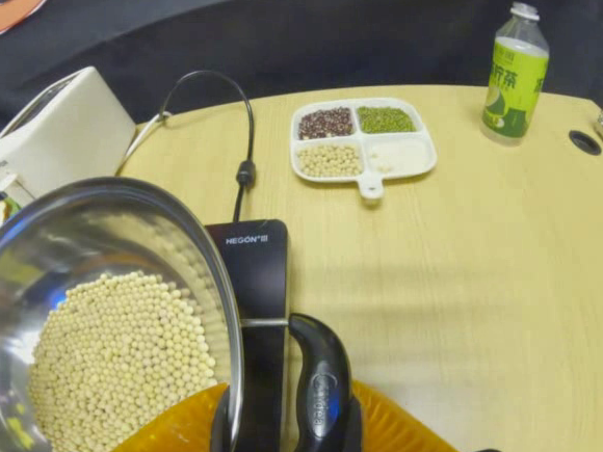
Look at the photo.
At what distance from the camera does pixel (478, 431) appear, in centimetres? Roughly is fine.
18 cm
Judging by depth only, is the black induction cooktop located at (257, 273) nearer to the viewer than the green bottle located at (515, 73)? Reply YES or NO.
YES
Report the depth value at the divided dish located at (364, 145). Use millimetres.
357 mm
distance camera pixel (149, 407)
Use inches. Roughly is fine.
7 in
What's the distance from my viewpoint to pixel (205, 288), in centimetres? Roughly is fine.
19 cm
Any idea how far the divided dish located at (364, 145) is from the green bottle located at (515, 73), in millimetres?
204 mm
